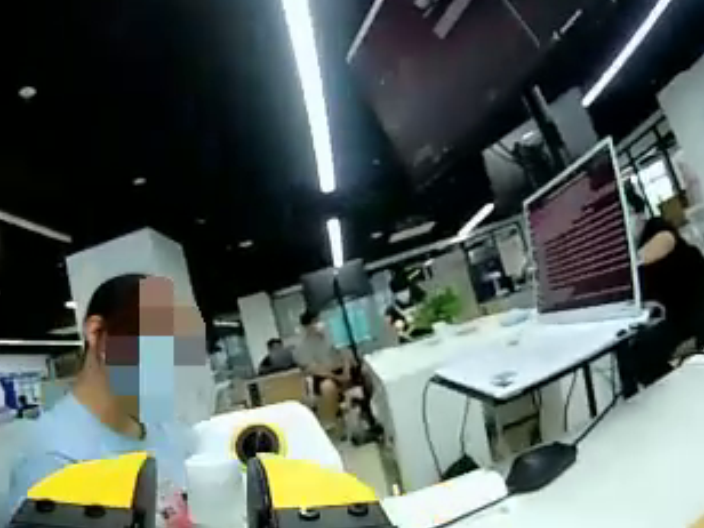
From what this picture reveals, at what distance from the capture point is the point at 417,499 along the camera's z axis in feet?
1.775

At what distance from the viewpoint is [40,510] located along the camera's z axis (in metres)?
0.065

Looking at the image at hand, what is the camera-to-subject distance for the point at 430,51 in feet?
2.742

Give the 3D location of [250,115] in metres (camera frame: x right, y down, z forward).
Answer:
(-0.727, -1.111, 3.421)

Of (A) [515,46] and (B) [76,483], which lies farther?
(A) [515,46]

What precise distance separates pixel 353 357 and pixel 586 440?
13.344 ft

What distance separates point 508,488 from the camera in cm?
49.1

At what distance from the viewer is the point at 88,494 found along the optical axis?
7.4 cm

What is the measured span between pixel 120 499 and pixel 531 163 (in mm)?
2088

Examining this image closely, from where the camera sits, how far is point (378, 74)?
996mm

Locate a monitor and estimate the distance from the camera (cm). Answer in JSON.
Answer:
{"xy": [588, 229], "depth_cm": 70.2}

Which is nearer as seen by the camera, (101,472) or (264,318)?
(101,472)

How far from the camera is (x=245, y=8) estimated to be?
237.5 cm

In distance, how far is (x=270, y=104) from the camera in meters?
3.347

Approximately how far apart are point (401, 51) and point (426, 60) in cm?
7.3

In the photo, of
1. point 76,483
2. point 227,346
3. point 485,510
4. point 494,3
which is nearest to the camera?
point 76,483

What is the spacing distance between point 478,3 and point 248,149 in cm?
338.8

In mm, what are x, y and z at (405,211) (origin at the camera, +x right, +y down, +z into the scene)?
(708, -662, 6209)
